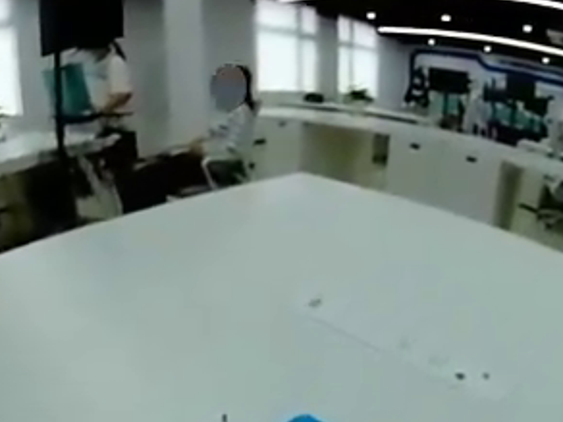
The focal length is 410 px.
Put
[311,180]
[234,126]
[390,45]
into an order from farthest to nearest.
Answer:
[390,45] → [234,126] → [311,180]

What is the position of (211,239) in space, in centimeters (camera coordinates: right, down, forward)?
(-11.7, 4.8, 67.5)

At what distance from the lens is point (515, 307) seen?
0.510 metres

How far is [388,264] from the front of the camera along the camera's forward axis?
0.615 meters

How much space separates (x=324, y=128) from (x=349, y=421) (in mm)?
3210

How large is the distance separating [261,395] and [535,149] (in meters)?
4.708

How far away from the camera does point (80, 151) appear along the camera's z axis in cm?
192.6

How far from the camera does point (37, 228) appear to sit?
2.255m

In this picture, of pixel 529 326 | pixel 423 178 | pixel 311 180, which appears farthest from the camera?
pixel 423 178

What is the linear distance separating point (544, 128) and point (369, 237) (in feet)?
16.385

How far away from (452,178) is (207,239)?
2.136 metres

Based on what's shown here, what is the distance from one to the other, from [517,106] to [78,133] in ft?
16.214

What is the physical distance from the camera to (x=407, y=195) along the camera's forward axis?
2660 mm

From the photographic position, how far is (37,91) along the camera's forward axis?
3.716m

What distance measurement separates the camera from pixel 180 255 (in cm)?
61.0

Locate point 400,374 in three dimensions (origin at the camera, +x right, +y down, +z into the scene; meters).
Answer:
(0.122, 0.156, 0.369)

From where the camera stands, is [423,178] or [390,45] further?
[390,45]

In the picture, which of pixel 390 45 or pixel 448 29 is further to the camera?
pixel 390 45

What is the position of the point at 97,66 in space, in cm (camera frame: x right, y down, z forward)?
(-107.9, -93.6, 222.7)

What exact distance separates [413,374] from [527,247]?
54.7 centimetres

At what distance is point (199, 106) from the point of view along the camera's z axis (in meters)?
4.036

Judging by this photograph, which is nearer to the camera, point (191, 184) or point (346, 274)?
point (346, 274)

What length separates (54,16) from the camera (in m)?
1.489
